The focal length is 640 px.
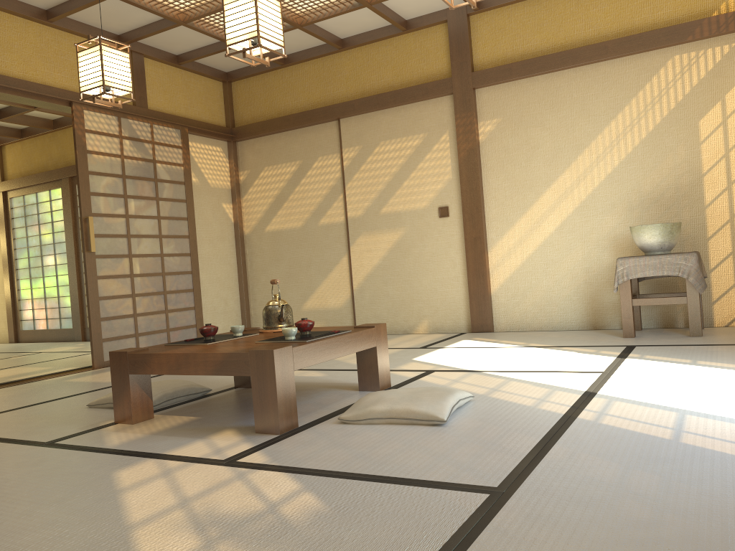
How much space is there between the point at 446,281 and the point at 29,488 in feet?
14.4

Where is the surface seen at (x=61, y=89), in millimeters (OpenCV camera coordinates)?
(-2552, -1553, 5307)

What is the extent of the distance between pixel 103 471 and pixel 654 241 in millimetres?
3970

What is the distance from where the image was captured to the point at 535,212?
221 inches

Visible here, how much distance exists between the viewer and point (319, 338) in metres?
2.98

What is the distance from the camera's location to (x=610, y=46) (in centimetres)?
518

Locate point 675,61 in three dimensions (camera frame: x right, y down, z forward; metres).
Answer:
(2.43, -1.69, 5.02)

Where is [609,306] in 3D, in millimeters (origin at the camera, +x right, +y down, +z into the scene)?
(2027, 262, 5341)

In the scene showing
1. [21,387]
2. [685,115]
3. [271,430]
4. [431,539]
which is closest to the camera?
[431,539]

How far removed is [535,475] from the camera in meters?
1.88

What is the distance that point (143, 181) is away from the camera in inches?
235

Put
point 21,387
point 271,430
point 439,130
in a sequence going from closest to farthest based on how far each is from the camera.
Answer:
point 271,430 < point 21,387 < point 439,130

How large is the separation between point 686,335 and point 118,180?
4840mm

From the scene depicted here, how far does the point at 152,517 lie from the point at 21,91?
439 centimetres

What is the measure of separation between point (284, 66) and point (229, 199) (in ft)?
5.17

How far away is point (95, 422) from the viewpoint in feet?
10.3

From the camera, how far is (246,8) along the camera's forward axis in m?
3.23

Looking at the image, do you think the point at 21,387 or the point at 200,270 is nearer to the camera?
the point at 21,387

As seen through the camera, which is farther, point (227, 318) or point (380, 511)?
point (227, 318)

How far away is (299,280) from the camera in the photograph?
272 inches

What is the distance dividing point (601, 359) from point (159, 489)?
274cm

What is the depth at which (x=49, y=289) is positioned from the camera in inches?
354

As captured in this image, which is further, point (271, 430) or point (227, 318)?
point (227, 318)
